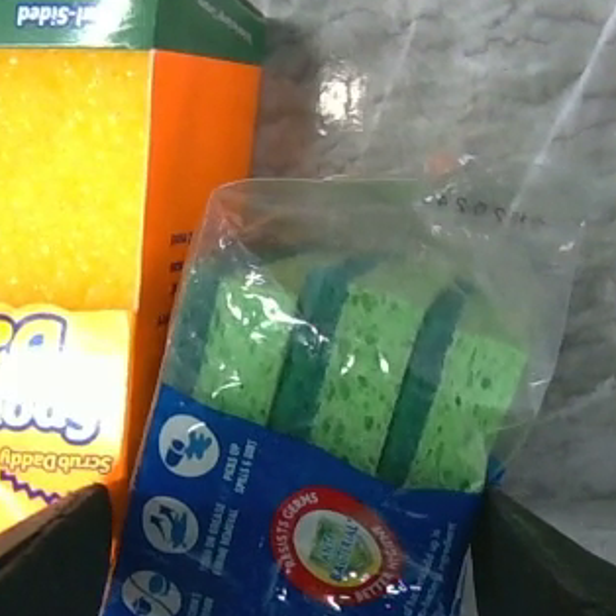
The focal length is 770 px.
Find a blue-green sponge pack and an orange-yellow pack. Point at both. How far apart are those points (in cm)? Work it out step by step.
Blue-green sponge pack: pixel (336, 393), depth ≈ 12.8 cm
Orange-yellow pack: pixel (28, 118), depth ≈ 13.4 cm
Offset across the image ≈ 7.2 cm
Depth offset = 13.4 - 12.8 = 0.6 cm
Distance = √(offset across the image² + depth offset²) = √(7.2² + 0.6²) = 7.2 cm
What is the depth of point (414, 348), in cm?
12.5
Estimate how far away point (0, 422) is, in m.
0.151
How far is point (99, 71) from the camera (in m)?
0.129
